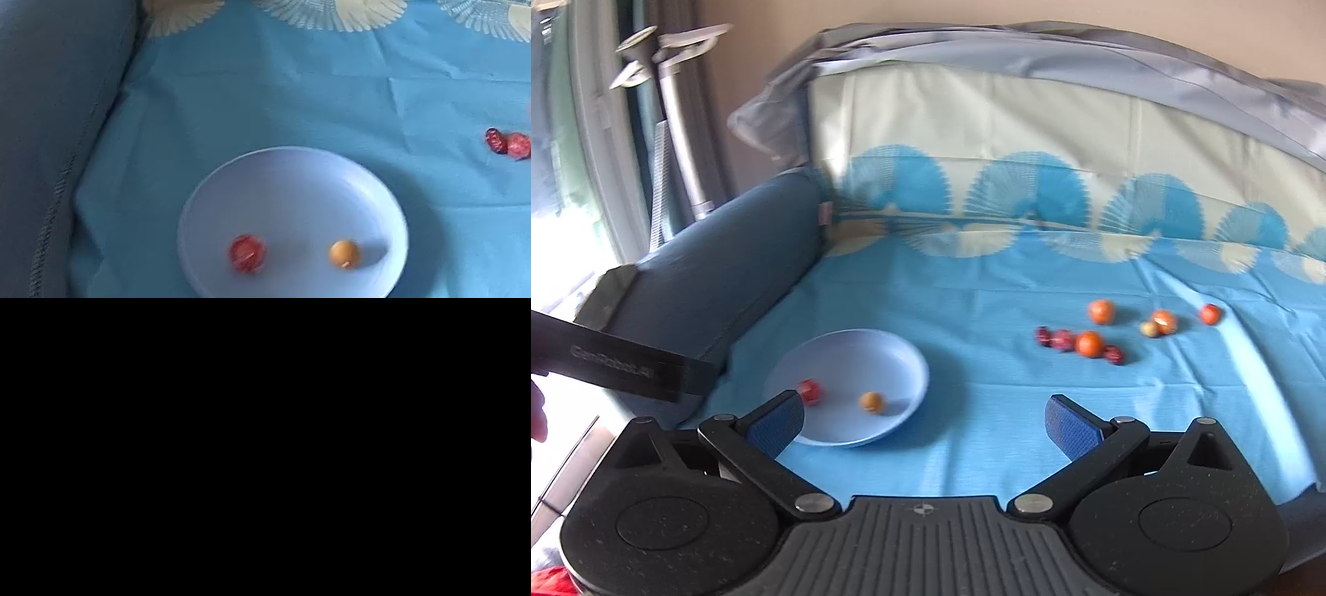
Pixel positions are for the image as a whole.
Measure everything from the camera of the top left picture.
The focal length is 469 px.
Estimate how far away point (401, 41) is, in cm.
61.7
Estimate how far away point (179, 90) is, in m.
0.561
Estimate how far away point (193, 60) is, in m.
0.601
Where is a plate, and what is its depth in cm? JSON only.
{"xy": [370, 202], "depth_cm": 42.3}
